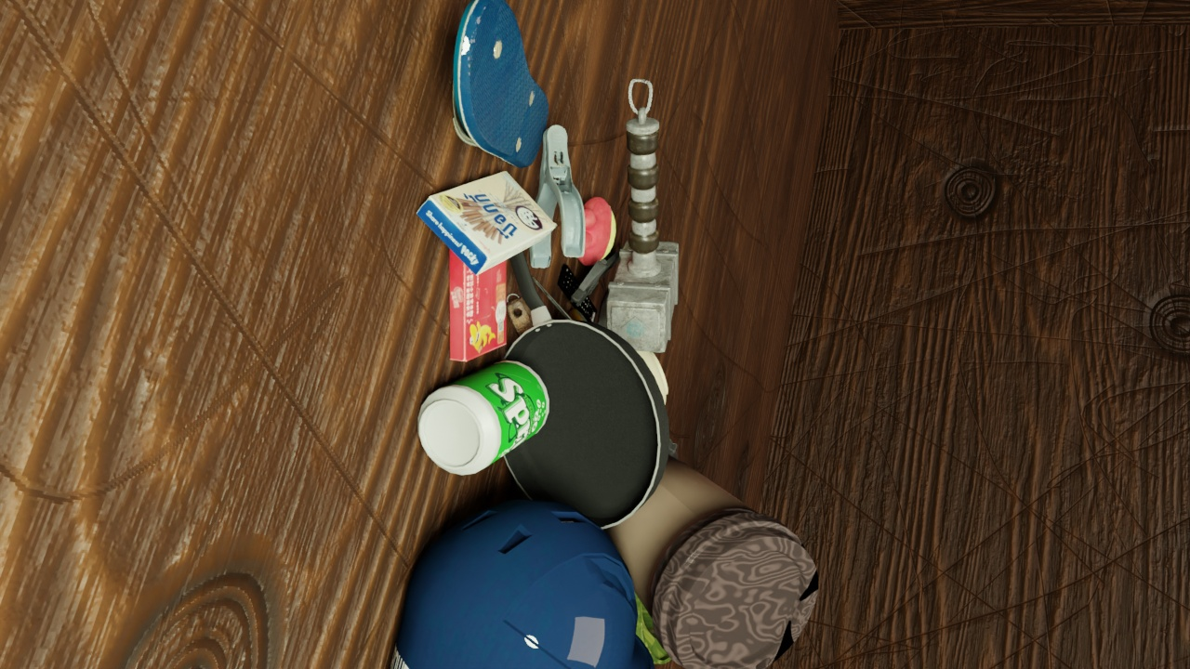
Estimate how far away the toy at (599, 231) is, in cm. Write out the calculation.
Edges: (598, 196), (590, 266)
Physical span parallel to the image plane ~ 9.2 cm
Apparent span = sqrt((598 - 590)**2 + (266 - 196)**2) = 70 px
Focal length ~ 850 px
Depth = focal length * physical span / apparent span = 850 * 9.2 / 70 = 111.7 cm
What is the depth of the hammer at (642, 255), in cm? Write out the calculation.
Edges: (651, 82), (623, 338)
Physical span parallel to the image plane ~ 32.3 cm
Apparent span = sqrt((651 - 623)**2 + (338 - 82)**2) = 258 px
Depth = focal length * physical span / apparent span = 850 * 32.3 / 258 = 106.4 cm
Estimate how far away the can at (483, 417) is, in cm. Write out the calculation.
Edges: (422, 448), (545, 386)
Physical span parallel to the image plane ~ 13.9 cm
Apparent span = sqrt((545 - 422)**2 + (448 - 386)**2) = 138 px
Depth = focal length * physical span / apparent span = 850 * 13.9 / 138 = 85.6 cm
